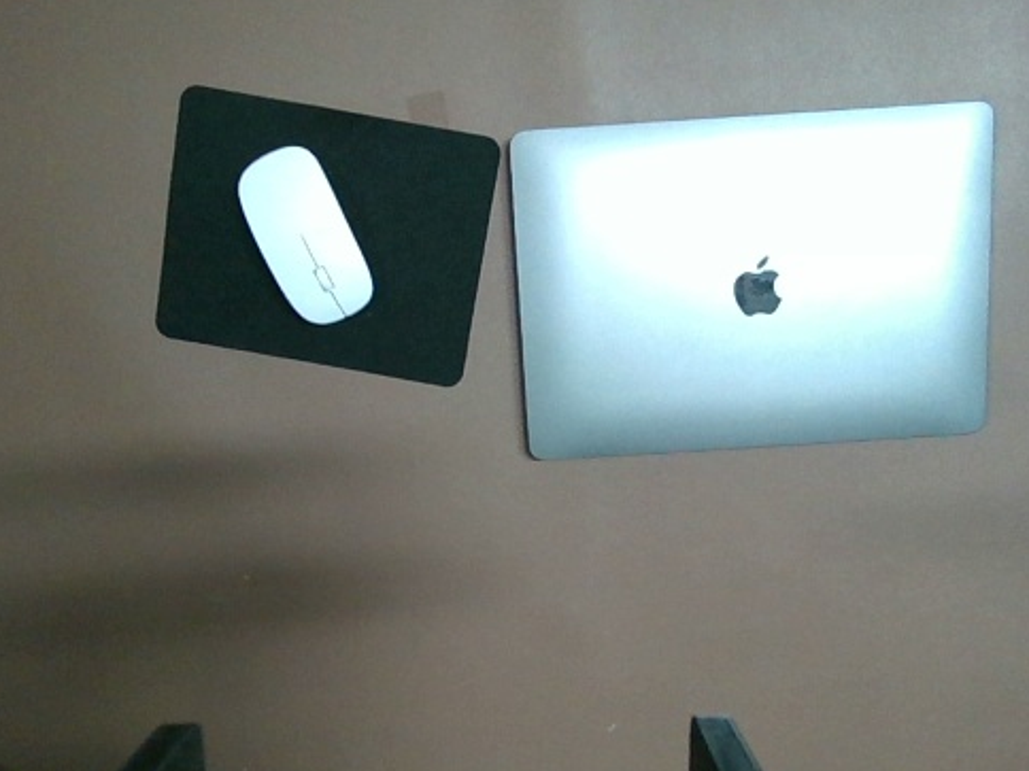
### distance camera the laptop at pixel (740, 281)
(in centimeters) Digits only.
53.0

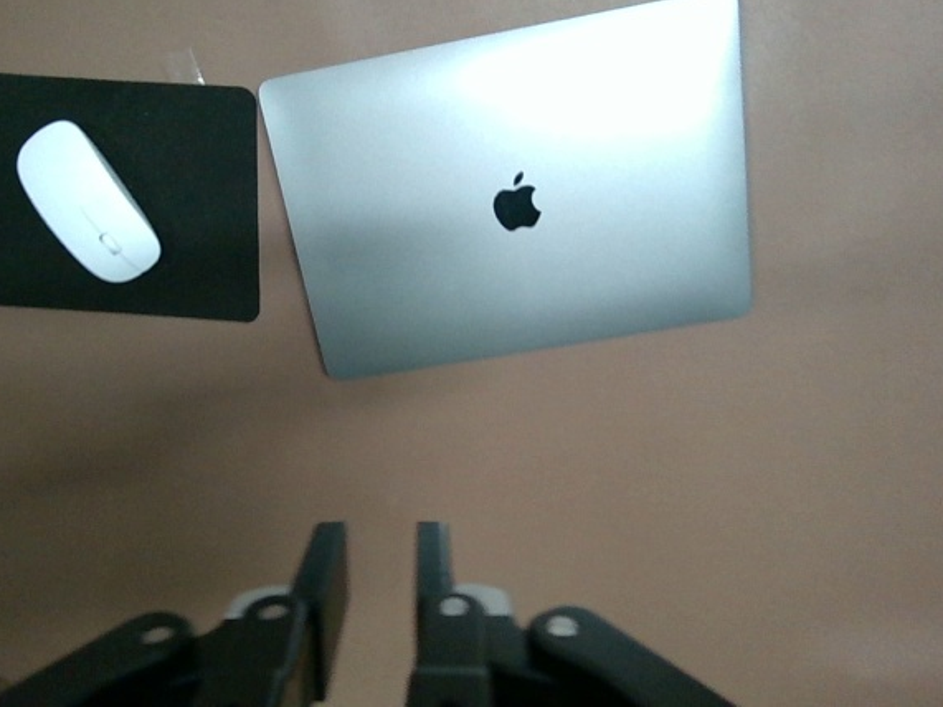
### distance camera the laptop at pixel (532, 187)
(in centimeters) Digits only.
42.7

